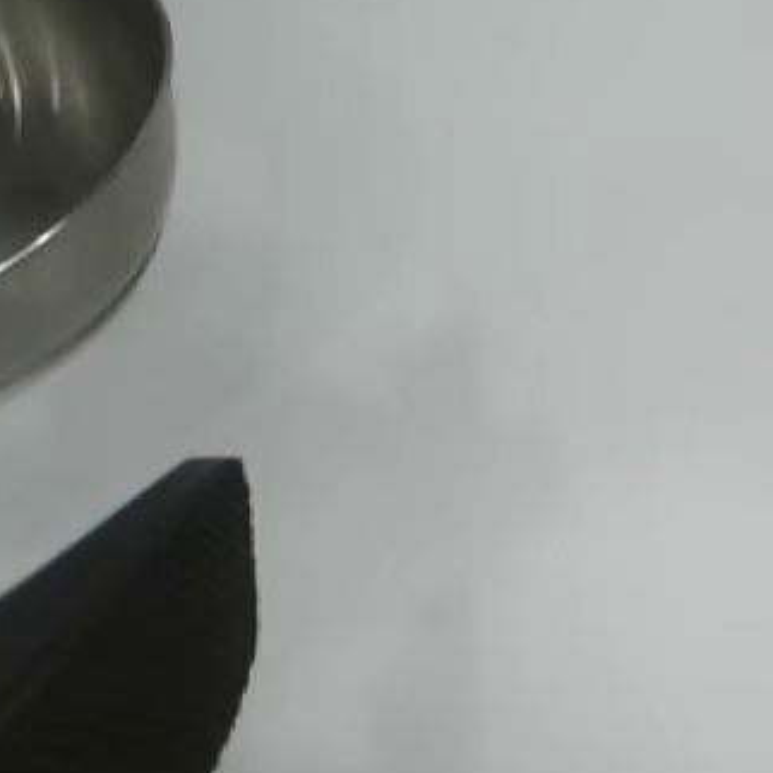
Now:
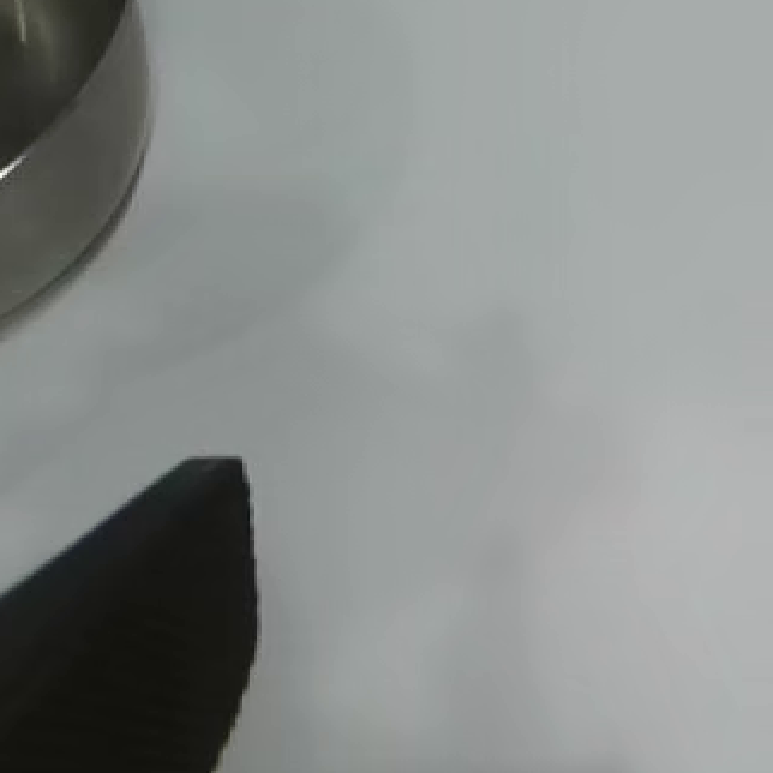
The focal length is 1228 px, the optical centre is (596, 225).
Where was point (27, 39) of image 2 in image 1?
[60, 104]
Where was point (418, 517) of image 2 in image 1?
[417, 561]
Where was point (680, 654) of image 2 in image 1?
[659, 693]
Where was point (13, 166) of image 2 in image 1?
[57, 228]
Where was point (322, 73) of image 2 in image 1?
[333, 143]
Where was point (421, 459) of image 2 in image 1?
[420, 508]
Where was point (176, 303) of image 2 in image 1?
[192, 356]
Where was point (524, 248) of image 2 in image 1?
[519, 312]
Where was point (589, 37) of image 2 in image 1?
[583, 117]
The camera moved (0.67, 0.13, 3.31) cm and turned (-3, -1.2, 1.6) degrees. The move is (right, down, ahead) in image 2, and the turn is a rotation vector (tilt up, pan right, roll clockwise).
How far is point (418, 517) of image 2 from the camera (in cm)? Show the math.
Same point in image 1: (417, 561)
Lens distortion: small
Corrected for the turn = (417, 561) rotated by (3, 1.2, -1.6) degrees = (454, 496)
Shift in x = 454 - 418 = 36 px
Pixels from centre = 454 - 596 = -142 px
Depth = (focal length · move right - pixels from centre · move ahead) / shift = (1228 · 0.67 - (-142) · 3.31) / 36 = (822.76 - (-470.02)) / 36 = 1292.78 / 36 = 35.9 cm
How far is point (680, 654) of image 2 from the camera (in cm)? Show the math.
Same point in image 1: (659, 693)
Lens distortion: small
Corrected for the turn = (659, 693) rotated by (3, 1.2, -1.6) degrees = (695, 619)
Shift in y = 619 - 654 = -35 px
Pixels from centre = 619 - 225 = 394 px
Depth = (focal length · move down - pixels from centre · move ahead) / shift = (1228 · 0.13 - 394 · 3.31) / (-35) = (159.64 - 1304.14) / (-35) = -1144.5 / (-35) = 32.7 cm
